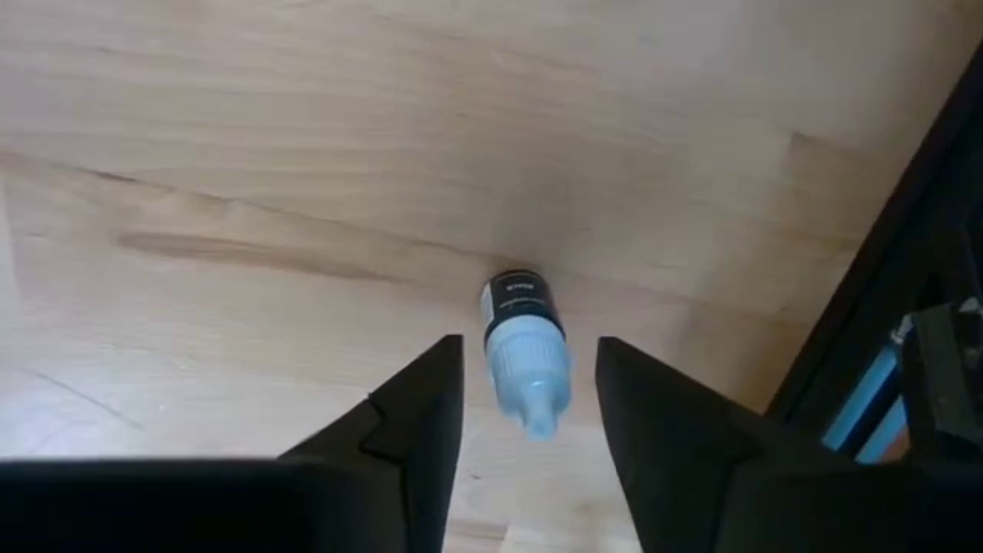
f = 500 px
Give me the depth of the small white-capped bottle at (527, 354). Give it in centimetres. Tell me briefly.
Looking through the camera, the small white-capped bottle at (527, 354) is about 10 centimetres away.
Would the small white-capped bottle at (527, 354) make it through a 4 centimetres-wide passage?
Yes.
